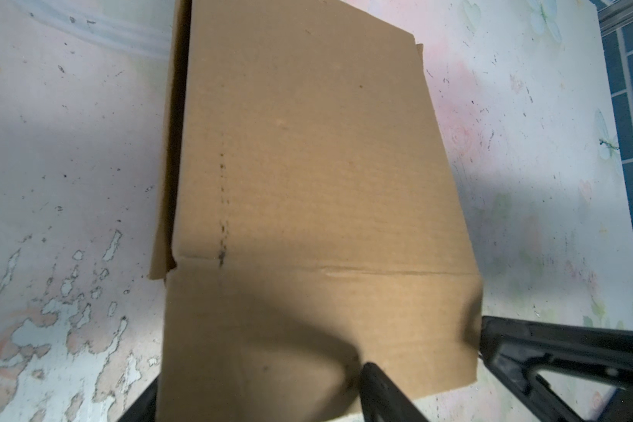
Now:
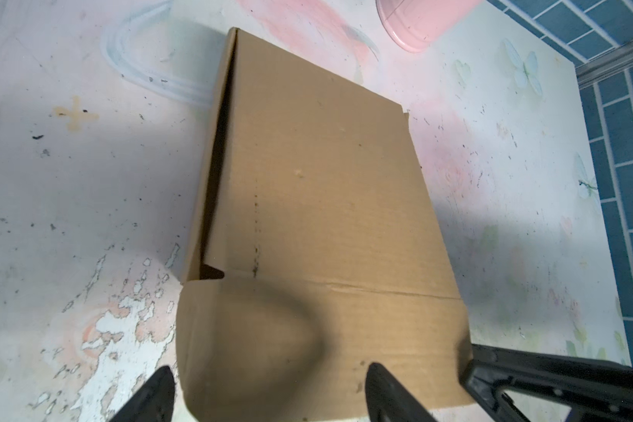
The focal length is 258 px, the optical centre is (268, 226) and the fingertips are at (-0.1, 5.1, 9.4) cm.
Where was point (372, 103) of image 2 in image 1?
[376, 32]
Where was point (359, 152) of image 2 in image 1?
[360, 95]
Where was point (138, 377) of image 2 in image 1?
[73, 397]
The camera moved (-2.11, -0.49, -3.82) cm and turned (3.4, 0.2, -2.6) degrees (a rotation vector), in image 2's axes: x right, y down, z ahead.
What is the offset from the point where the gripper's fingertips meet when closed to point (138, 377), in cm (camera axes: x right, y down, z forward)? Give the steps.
Match in image 1: (73, 397)
Lens distortion: small
Corrected for the turn = (73, 397) rotated by (-3.4, -0.2, 2.6) degrees = (55, 411)
Parallax in x = 55 − 138 = -83 px
Pixels from centre = 55 − 268 = -213 px
Depth = (focal length × move right − pixels from centre × move ahead) ÷ parallax = (258 × (-2.11) − (-213) × (-3.82)) ÷ (-83) = (-544.38 − 813.66) ÷ (-83) = -1358.04 ÷ (-83) = 16.4 cm
Right of the camera ≈ -8.2 cm
Down from the camera ≈ 8.9 cm
From the fingertips = (right, down, depth) − fingertips = (-8.2, 8.9, 16.4) − (-0.1, 5.1, 9.4) = (-8.1, 3.8, 7.0) cm
Is that point where the fingertips would close? no
